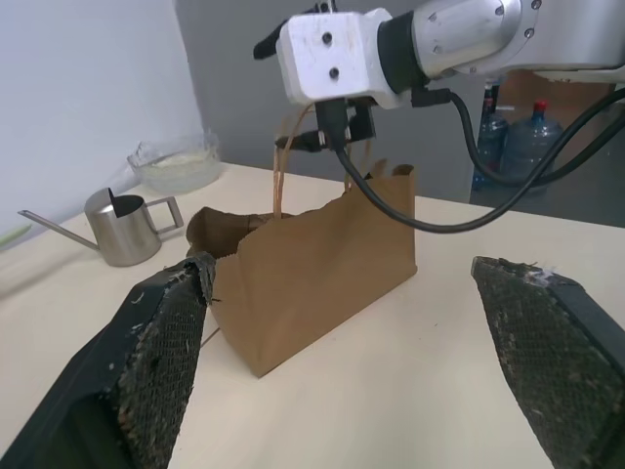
Distance, the point at [559, 421] to the point at [166, 393] (m)?
=> 0.072 m
Compare the small steel watering can with the point at [365, 128]: which one is closer to the camera?
=> the point at [365, 128]
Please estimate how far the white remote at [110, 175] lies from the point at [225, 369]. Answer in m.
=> not in the image
